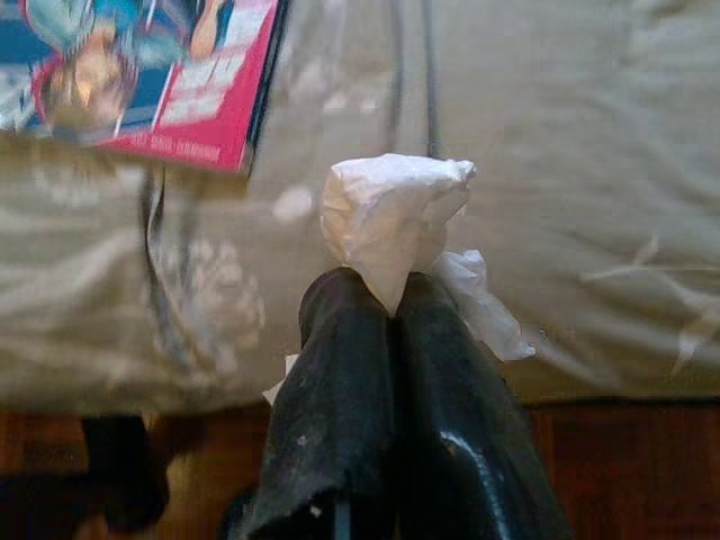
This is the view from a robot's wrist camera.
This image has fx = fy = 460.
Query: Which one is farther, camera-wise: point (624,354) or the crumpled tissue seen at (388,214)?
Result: point (624,354)
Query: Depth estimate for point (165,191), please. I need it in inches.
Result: 9.8
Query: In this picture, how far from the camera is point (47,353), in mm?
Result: 256
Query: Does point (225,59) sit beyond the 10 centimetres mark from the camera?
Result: Yes
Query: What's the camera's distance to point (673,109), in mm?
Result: 280
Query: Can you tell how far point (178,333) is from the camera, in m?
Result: 0.255
